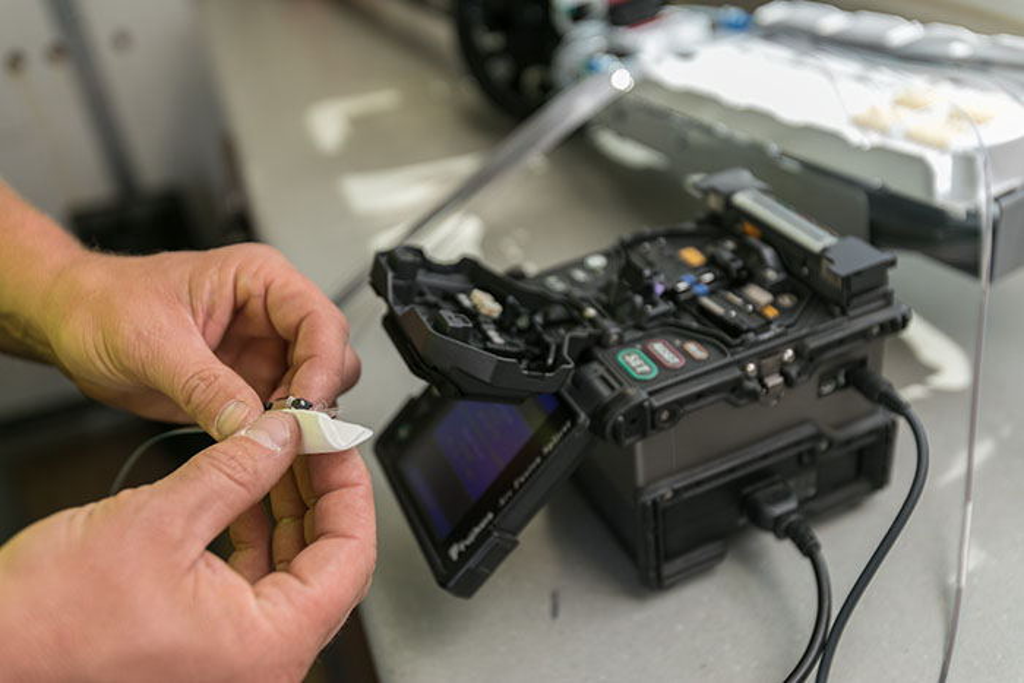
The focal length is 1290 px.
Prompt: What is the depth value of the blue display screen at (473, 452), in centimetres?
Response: Estimated at 46.0 cm.

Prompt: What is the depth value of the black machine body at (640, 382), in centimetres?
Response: Estimated at 42.4 cm.

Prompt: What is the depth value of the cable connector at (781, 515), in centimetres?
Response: Estimated at 45.6 cm.

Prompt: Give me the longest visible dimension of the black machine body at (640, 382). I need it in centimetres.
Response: I make the black machine body at (640, 382) about 18.9 cm.

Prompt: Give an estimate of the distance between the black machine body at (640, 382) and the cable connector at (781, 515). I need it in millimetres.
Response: The distance is about 78 mm.

